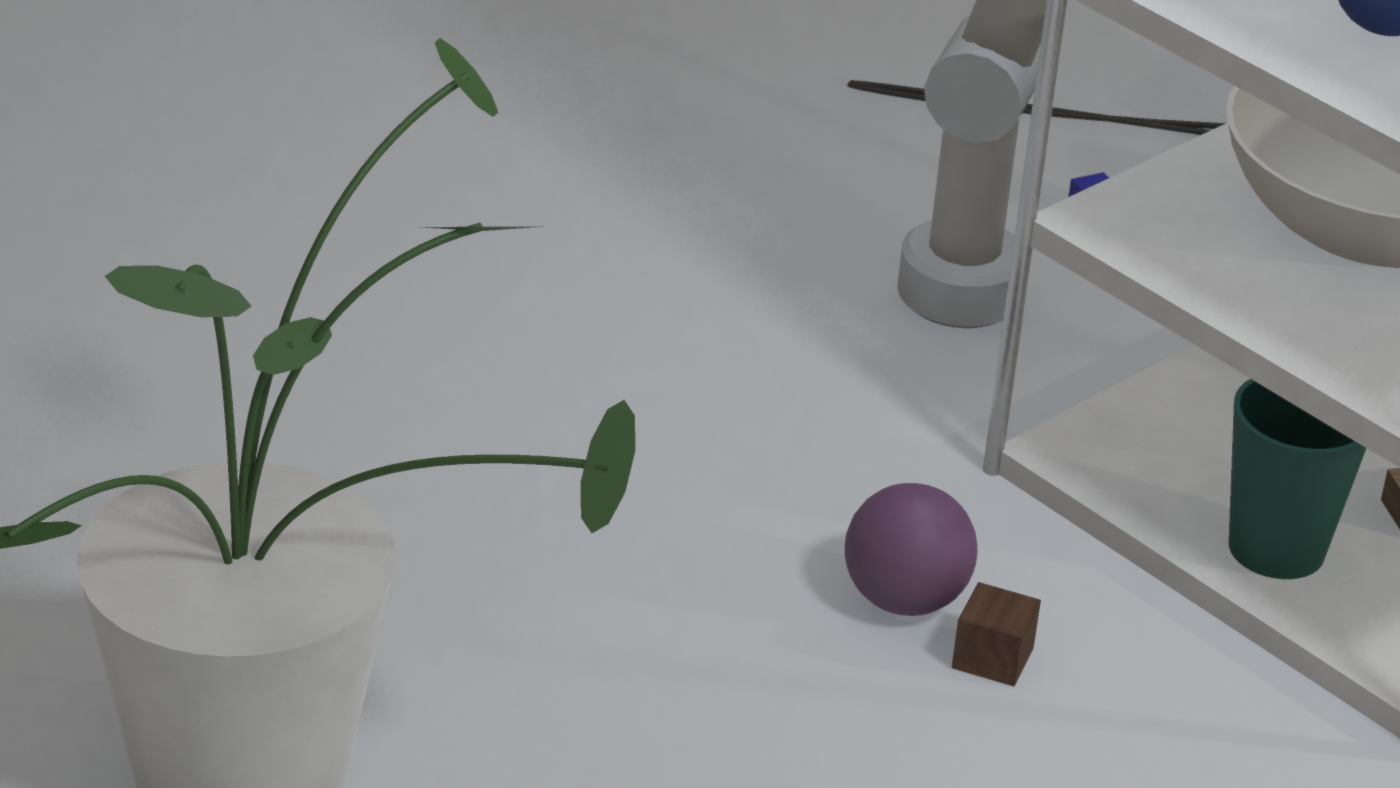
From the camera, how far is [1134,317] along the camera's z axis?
6.455ft

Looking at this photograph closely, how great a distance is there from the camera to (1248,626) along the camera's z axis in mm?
1730

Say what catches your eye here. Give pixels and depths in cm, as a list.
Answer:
- block (996,634): 167.7 cm

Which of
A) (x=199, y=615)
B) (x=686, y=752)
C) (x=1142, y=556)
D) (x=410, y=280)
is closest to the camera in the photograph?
(x=199, y=615)

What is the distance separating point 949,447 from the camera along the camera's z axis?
185.2 centimetres

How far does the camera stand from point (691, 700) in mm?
1667

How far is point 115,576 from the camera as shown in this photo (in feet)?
4.974

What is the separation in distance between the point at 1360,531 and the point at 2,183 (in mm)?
807

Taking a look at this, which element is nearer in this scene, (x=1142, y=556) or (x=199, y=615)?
(x=199, y=615)

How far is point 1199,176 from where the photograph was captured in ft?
5.866

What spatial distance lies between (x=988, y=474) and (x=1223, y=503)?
0.126 meters

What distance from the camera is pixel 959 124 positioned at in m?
1.877

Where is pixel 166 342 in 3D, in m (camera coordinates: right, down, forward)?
(-0.293, -0.028, 1.887)

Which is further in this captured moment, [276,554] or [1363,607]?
[1363,607]

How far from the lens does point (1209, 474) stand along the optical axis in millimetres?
1821

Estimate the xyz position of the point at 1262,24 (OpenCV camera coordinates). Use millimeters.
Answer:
(266, -175, 1623)

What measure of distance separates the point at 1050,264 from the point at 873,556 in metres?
0.369

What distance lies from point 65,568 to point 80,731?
12.5cm
